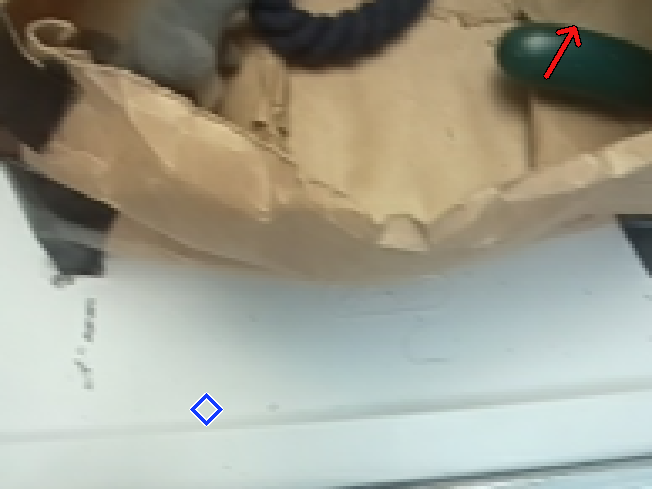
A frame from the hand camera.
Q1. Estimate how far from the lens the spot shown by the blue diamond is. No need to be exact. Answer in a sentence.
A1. By my estimate, the spot shown by the blue diamond is 275 mm from the camera.

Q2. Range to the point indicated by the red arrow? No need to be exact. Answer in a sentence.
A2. The photo places the point indicated by the red arrow at a depth of 267 mm.

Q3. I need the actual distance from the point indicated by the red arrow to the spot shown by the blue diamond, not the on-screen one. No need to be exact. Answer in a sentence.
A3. The point indicated by the red arrow and the spot shown by the blue diamond sit about 202 mm from each other.

